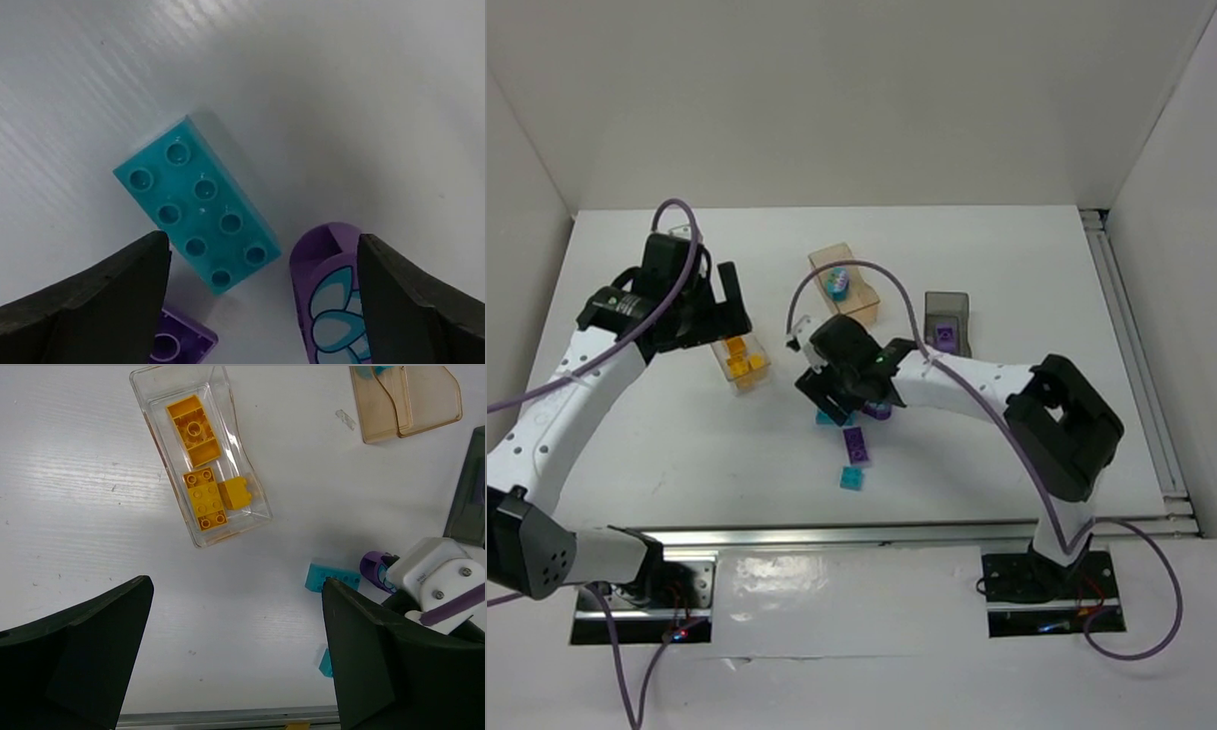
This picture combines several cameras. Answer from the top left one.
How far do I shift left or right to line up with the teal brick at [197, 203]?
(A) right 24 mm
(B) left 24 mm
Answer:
B
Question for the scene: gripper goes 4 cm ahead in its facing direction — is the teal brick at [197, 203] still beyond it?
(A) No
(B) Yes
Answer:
A
